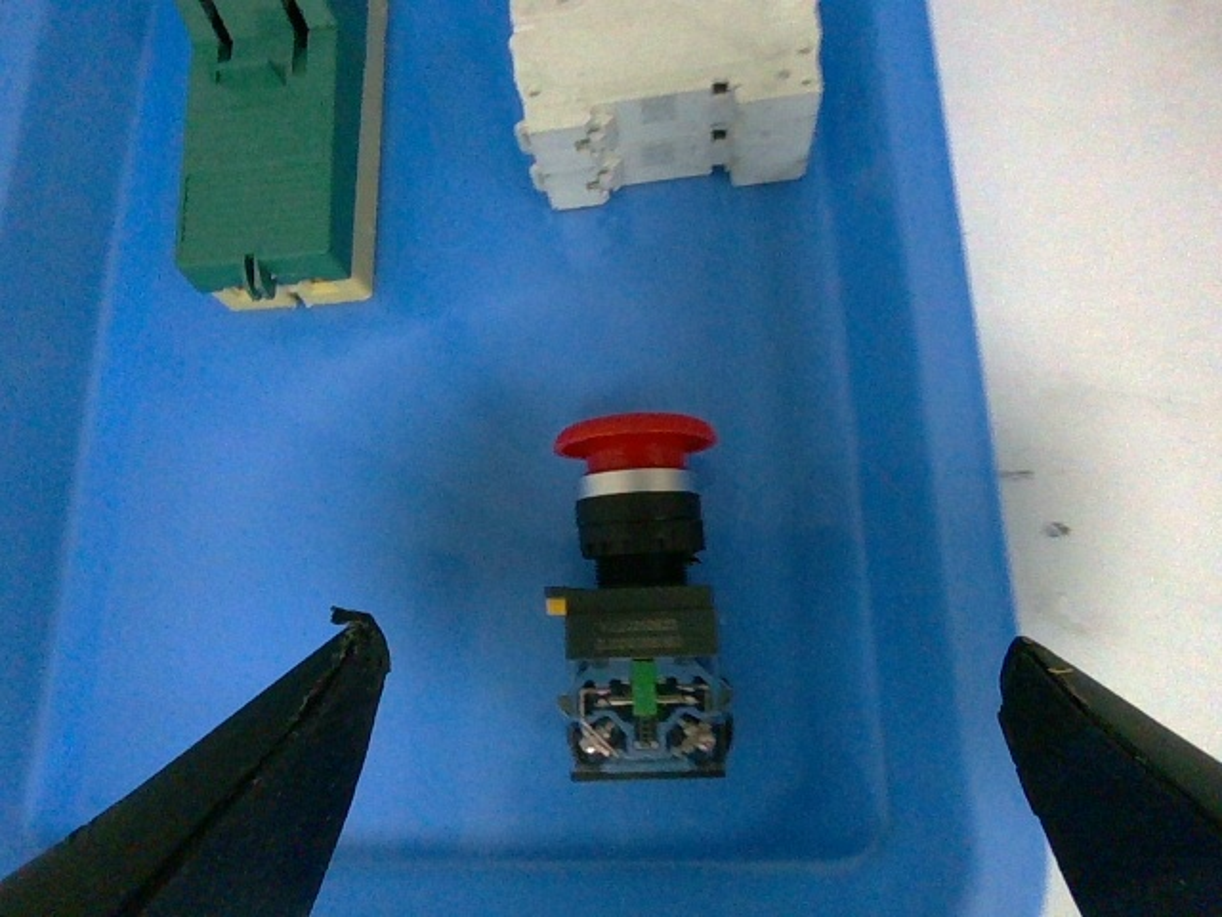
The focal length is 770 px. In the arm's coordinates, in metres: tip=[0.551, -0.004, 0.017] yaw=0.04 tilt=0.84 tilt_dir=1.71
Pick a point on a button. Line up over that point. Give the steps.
Button: pixel (636, 595)
Where the gripper would land: (678, 659)
Gap right in the image: about -0.008 m
Gap up in the image: about 0.013 m
Image right, in the arm's axes = (cos(yaw), sin(yaw)) = (cos(0.04), sin(0.04)) = (0.999, 0.040)
Image up, in the arm's axes = (-sin(yaw), cos(yaw)) = (-0.040, 0.999)
Move = gap right * image right + gap up * image up = -0.008 * (0.999, 0.040) + 0.013 * (-0.040, 0.999) = (-0.009, 0.013) m
Target = tip + move = (0.551, -0.004) + (-0.009, 0.013) = (0.542, 0.009) m
Length of the move = sqrt((-0.009)^2 + 0.013^2) = 0.016 m
Lined up before moving (within 0.02 m)? 0.016 < 0.02, so yes
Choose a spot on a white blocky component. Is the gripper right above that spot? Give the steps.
White blocky component: pixel (669, 96)
Where the gripper would land: (678, 659)
Gap right in the image: about -0.001 m
Gap up in the image: about 0.129 m
Image right, in the arm's axes = (cos(yaw), sin(yaw)) = (cos(0.04), sin(0.04)) = (0.999, 0.040)
Image up, in the arm's axes = (-sin(yaw), cos(yaw)) = (-0.040, 0.999)
Move = gap right * image right + gap up * image up = -0.001 * (0.999, 0.040) + 0.129 * (-0.040, 0.999) = (-0.006, 0.129) m
Target = tip + move = (0.551, -0.004) + (-0.006, 0.129) = (0.545, 0.125) m
Length of the move = sqrt((-0.006)^2 + 0.129^2) = 0.129 m
Lined up (within 0.02 m)? 0.129 >= 0.02, so no
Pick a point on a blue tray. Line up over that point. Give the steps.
Blue tray: pixel (191, 535)
Where the gripper would land: (678, 659)
Gap right in the image: about -0.131 m
Gap up in the image: about 0.034 m
Image right, in the arm's axes = (cos(yaw), sin(yaw)) = (cos(0.04), sin(0.04)) = (0.999, 0.040)
Image up, in the arm's axes = (-sin(yaw), cos(yaw)) = (-0.040, 0.999)
Move = gap right * image right + gap up * image up = -0.131 * (0.999, 0.040) + 0.034 * (-0.040, 0.999) = (-0.132, 0.029) m
Target = tip + move = (0.551, -0.004) + (-0.132, 0.029) = (0.419, 0.025) m
Length of the move = sqrt((-0.132)^2 + 0.029^2) = 0.135 m
Lined up before moving (within 0.02 m)? 0.135 >= 0.02, so no
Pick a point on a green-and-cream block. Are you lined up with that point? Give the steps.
Green-and-cream block: pixel (277, 151)
Where the gripper would land: (678, 659)
Gap right in the image: about -0.100 m
Gap up in the image: about 0.125 m
Image right, in the arm's axes = (cos(yaw), sin(yaw)) = (cos(0.04), sin(0.04)) = (0.999, 0.040)
Image up, in the arm's axes = (-sin(yaw), cos(yaw)) = (-0.040, 0.999)
Move = gap right * image right + gap up * image up = -0.100 * (0.999, 0.040) + 0.125 * (-0.040, 0.999) = (-0.105, 0.121) m
Target = tip + move = (0.551, -0.004) + (-0.105, 0.121) = (0.446, 0.117) m
Length of the move = sqrt((-0.105)^2 + 0.121^2) = 0.160 m
Lined up (within 0.02 m)? 0.160 >= 0.02, so no
